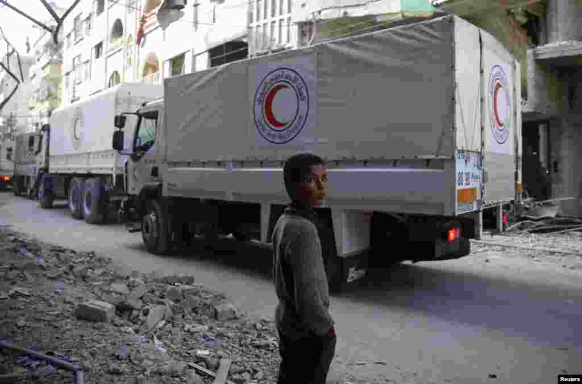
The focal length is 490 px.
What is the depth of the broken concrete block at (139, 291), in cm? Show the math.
Opposite edges: (131, 296), (147, 285)
True size ≈ 19.0 cm
Size in pixels = √((147 − 131)² + (296 − 285)²) = 19 px
Depth = focal length × true size ÷ size in pixels = 490 × 19.0 ÷ 19 = 490.0 cm
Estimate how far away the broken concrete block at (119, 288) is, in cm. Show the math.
Opposite edges: (109, 286), (129, 290)
True size ≈ 21.3 cm
Size in pixels = √((129 − 109)² + (290 − 286)²) = 20 px
Depth = focal length × true size ÷ size in pixels = 490 × 21.3 ÷ 20 = 521.9 cm
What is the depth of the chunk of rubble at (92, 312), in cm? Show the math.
Opposite edges: (75, 311), (115, 311)
True size ≈ 32.9 cm
Size in pixels = 115 − 75 = 40 px
Depth = focal length × true size ÷ size in pixels = 490 × 32.9 ÷ 40 = 403.0 cm
